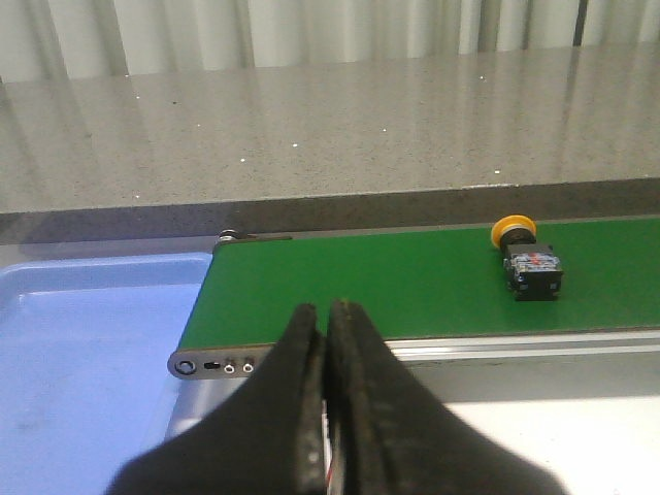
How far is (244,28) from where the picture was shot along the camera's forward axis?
3.622 feet

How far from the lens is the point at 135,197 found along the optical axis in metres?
0.56

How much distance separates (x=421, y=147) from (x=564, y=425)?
1.170 feet

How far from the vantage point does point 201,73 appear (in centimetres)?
109.6

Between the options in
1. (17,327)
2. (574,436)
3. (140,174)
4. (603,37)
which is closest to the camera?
(574,436)

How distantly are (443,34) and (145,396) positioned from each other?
95.5 cm

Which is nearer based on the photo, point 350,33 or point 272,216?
point 272,216

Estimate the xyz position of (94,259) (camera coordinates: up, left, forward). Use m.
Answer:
(-0.039, 0.268, 0.576)

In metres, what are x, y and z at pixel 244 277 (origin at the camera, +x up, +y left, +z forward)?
(-0.048, 0.078, 0.456)

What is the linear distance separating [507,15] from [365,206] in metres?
0.76

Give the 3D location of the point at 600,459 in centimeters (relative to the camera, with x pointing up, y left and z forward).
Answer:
(-16.3, -18.8, 35.4)

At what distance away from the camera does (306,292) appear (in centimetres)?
43.2

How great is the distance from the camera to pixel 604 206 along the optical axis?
1.747 ft

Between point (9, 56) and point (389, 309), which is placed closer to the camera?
point (389, 309)

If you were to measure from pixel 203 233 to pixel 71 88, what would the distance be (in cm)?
69.3

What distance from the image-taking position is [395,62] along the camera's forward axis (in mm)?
1076

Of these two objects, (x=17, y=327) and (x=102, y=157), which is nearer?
(x=17, y=327)

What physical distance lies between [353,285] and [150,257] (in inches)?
10.34

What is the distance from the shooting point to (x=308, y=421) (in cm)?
7.2

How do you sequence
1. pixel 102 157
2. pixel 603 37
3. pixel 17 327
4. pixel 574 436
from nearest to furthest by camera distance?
pixel 574 436 < pixel 17 327 < pixel 102 157 < pixel 603 37

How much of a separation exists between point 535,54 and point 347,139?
58.6cm

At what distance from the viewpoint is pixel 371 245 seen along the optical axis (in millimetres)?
484

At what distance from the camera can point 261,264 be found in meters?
0.47
